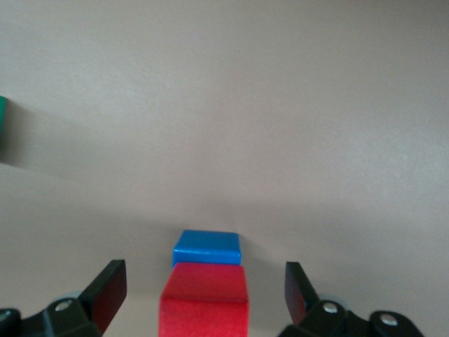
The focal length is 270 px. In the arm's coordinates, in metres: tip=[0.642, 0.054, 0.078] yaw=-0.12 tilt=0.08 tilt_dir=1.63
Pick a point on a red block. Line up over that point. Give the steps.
Red block: at (204, 298)
Going straight down, the gripper lands at: (211, 250)
Gap right in the image ≈ 0.000 m
Gap up in the image ≈ -0.006 m
Image right, in the arm's axes = (cos(yaw), sin(yaw)) = (cos(-0.12), sin(-0.12)) = (0.993, -0.120)
Image up, in the arm's axes = (-sin(yaw), cos(yaw)) = (0.120, 0.993)
Move = gap right × image right + gap up × image up = 0.000 × (0.993, -0.120) + (-0.006) × (0.120, 0.993) = (-0.001, -0.006) m
Goal = tip + move = (0.642, 0.054) + (-0.001, -0.006) = (0.641, 0.048) m
Distance to move = √((-0.001)² + (-0.006)²) = 0.006 m
Lined up before moving (within 0.02 m)? 0.006 < 0.02, so yes
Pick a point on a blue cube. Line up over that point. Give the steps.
Blue cube: at (207, 247)
Going straight down, the gripper lands at: (211, 250)
Gap right in the image ≈ -0.004 m
Gap up in the image ≈ 0.001 m
Image right, in the arm's axes = (cos(yaw), sin(yaw)) = (cos(-0.12), sin(-0.12)) = (0.993, -0.120)
Image up, in the arm's axes = (-sin(yaw), cos(yaw)) = (0.120, 0.993)
Move = gap right × image right + gap up × image up = -0.004 × (0.993, -0.120) + 0.001 × (0.120, 0.993) = (-0.004, 0.001) m
Goal = tip + move = (0.642, 0.054) + (-0.004, 0.001) = (0.638, 0.055) m
Distance to move = √((-0.004)² + 0.001²) = 0.004 m
Lined up before moving (within 0.02 m)? 0.004 < 0.02, so yes
